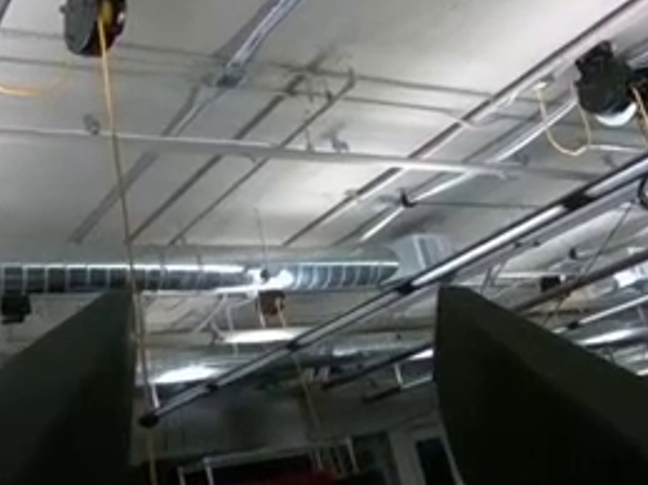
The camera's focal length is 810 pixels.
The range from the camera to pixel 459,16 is 129.0 inches.
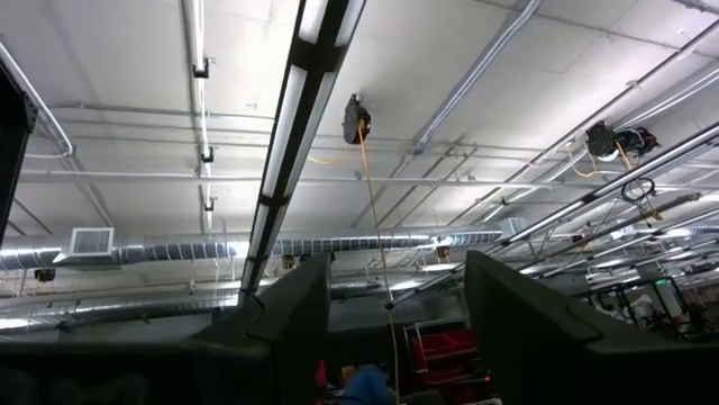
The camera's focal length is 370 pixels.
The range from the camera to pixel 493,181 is 156.2 inches.
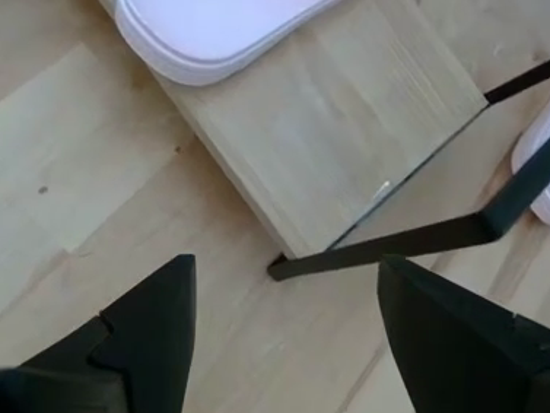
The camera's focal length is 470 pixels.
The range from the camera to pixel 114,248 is 11.0 inches.
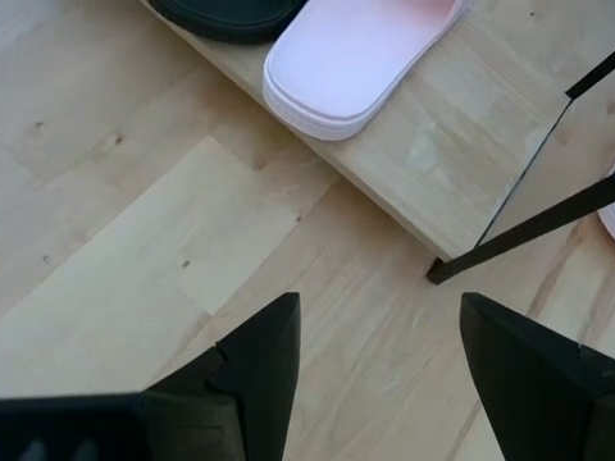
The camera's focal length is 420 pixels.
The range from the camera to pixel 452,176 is 11.5 inches.
